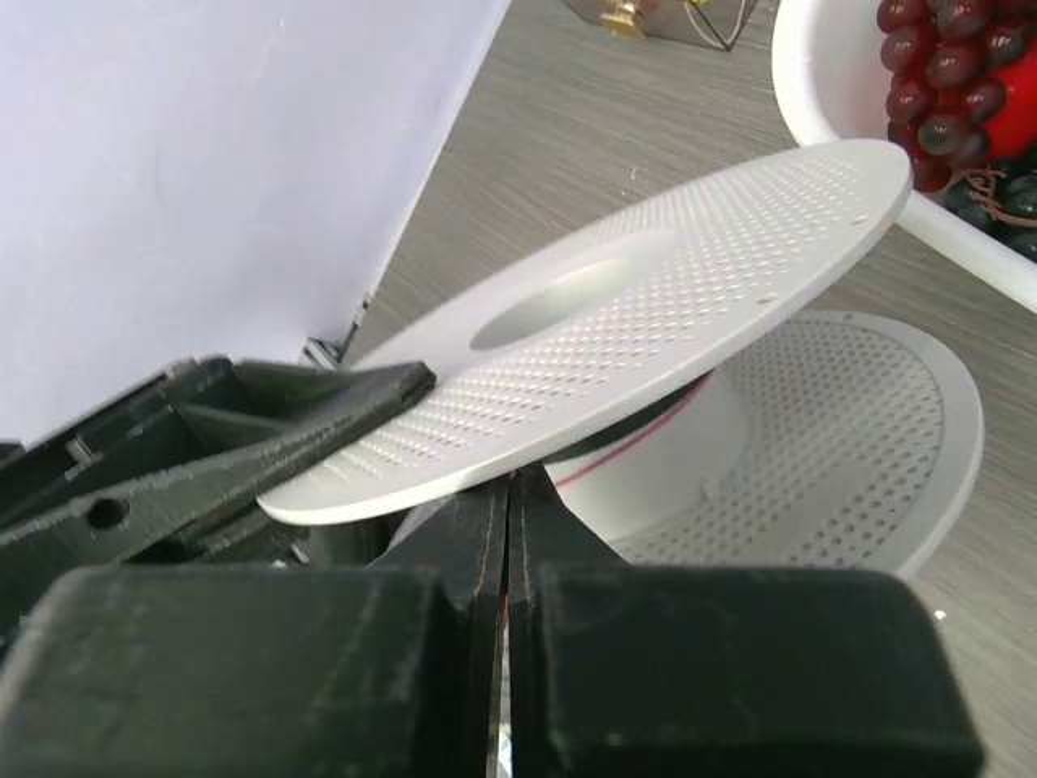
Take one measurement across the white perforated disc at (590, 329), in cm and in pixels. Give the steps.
True size ≈ 14.9 cm
Opposite edges: (314, 468), (908, 171)
Size in pixels = √((908 - 314)² + (468 - 171)²) = 664 px
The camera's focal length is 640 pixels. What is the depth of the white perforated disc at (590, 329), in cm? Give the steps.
Depth = focal length × true size / size in pixels = 640 × 14.9 / 664 = 14.4 cm
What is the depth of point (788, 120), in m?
0.285
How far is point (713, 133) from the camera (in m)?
0.468
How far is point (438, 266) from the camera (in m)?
0.648
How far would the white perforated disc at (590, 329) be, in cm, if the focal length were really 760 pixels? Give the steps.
Depth = focal length × true size / size in pixels = 760 × 14.9 / 664 = 17.1 cm
